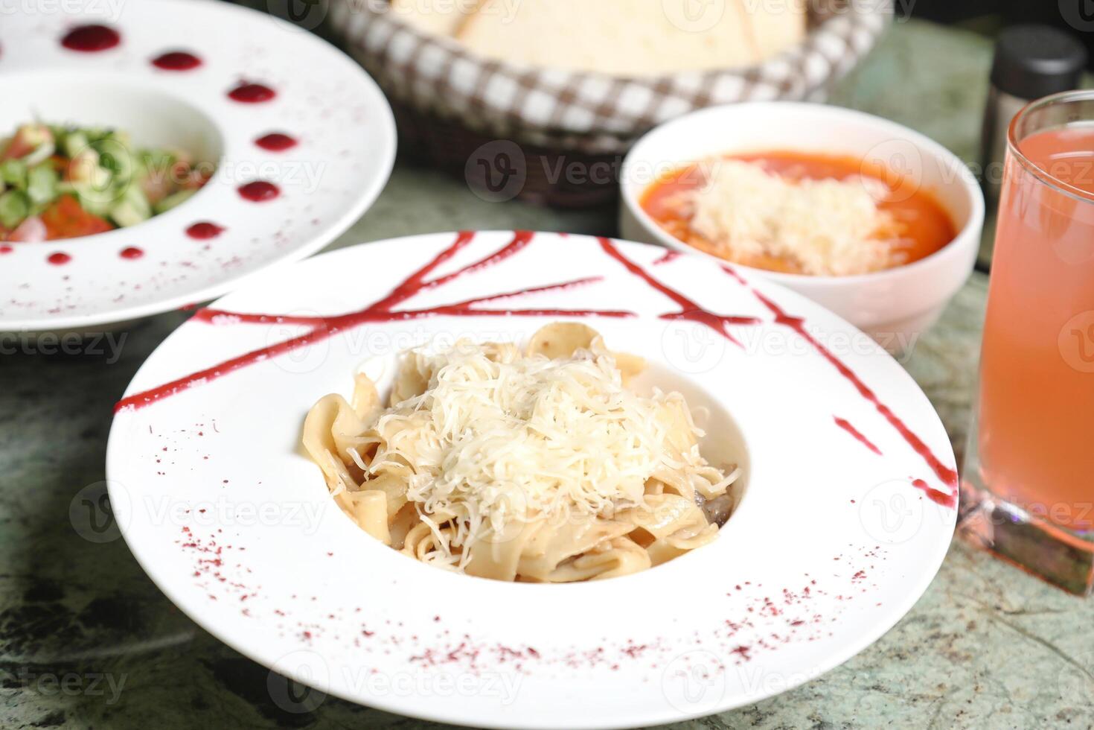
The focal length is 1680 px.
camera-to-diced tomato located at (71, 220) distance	24.9 in
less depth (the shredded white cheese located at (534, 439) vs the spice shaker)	The shredded white cheese
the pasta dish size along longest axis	5.1 in
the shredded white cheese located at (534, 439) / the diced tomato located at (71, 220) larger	The shredded white cheese
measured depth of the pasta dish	19.5 in
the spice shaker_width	1.3 in
